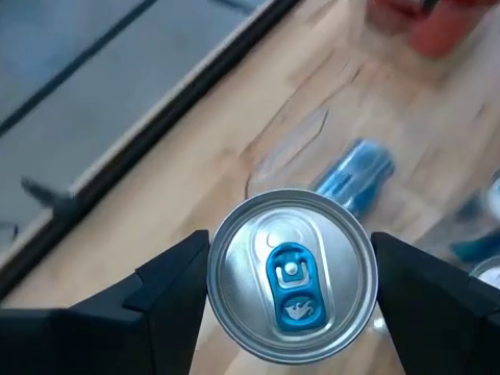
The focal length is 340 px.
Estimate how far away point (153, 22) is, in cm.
183.3
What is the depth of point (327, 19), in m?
0.495
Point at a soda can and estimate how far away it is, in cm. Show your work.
Location: (351, 182)
Endpoints: (337, 161), (380, 188)
Span in the image = sqrt((380 - 337)**2 + (188 - 161)**2) = 51 px
Actual span ~ 4.9 cm
Distance from the camera = focal length * actual span / span in the image = 340 * 4.9 / 51 = 32.7 cm
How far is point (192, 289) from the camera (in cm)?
8.2
